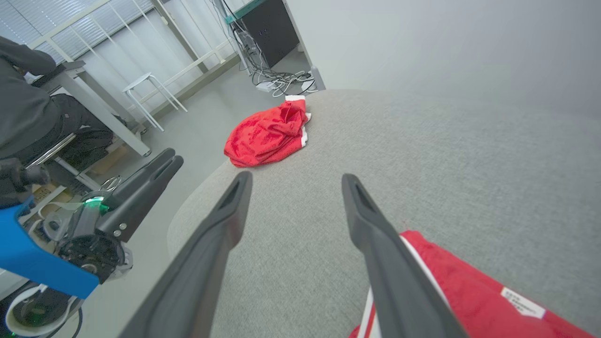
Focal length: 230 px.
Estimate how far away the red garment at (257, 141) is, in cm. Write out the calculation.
True size ≈ 17.5 cm
Endpoints: (229, 157), (309, 114)
Size in the image = √((309 - 229)² + (157 - 114)²) = 91 px
Distance from the camera = focal length × true size / size in the image = 230 × 17.5 / 91 = 44.2 cm
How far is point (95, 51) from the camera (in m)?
2.268
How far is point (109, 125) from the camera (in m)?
2.055
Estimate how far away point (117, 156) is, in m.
2.213
